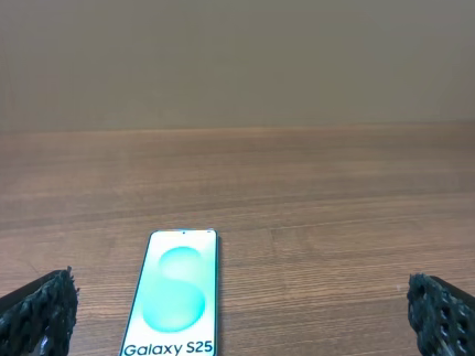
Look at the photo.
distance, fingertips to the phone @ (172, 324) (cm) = 21.2
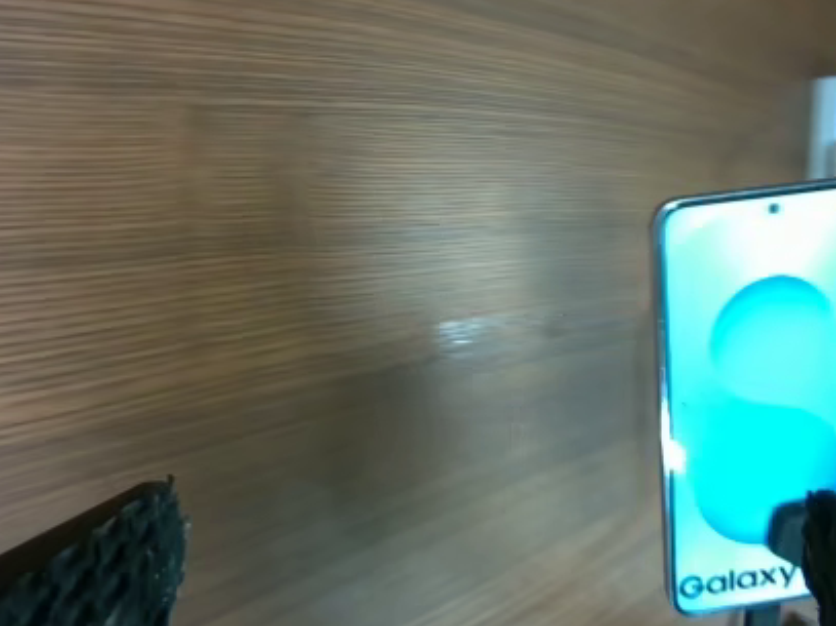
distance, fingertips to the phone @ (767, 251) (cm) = 11.9
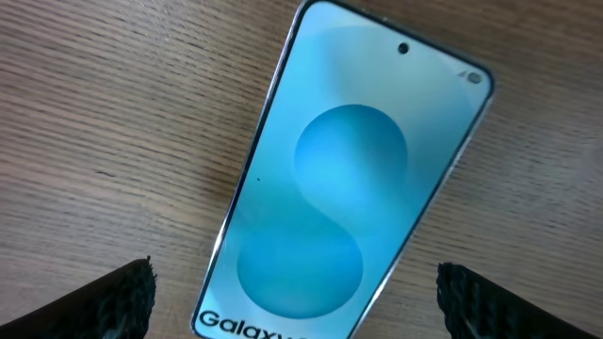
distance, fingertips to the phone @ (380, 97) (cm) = 6.5
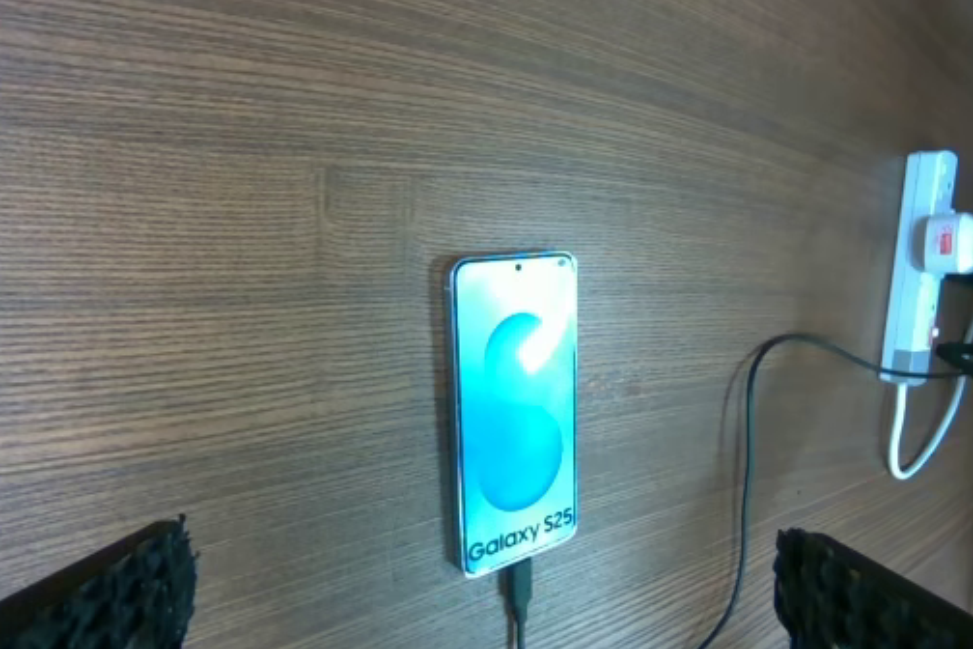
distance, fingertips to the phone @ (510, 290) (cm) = 18.9
